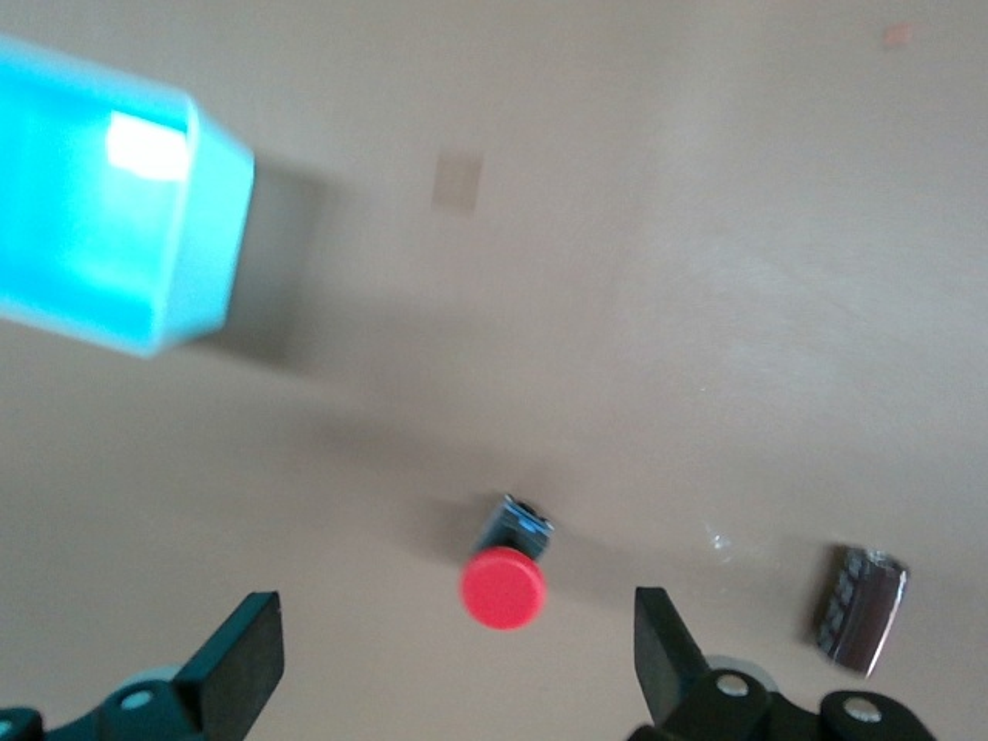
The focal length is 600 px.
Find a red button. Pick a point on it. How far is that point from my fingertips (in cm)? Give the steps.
Where the fingertips would meet: pixel (461, 603), depth ≈ 16.4 cm
Red button: pixel (502, 585), depth ≈ 26.7 cm
Forward = object depth - fingertip depth = 26.7 - 16.4 = 10.3 cm
Right of the fingertips ≈ 1.2 cm
Down from the fingertips ≈ 3.1 cm
Total distance = √(forward² + right² + down²) = √(10.3² + 1.2² + 3.1²) = 10.8 cm
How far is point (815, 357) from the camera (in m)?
0.318
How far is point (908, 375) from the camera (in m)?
0.317
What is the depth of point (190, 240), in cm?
27.5
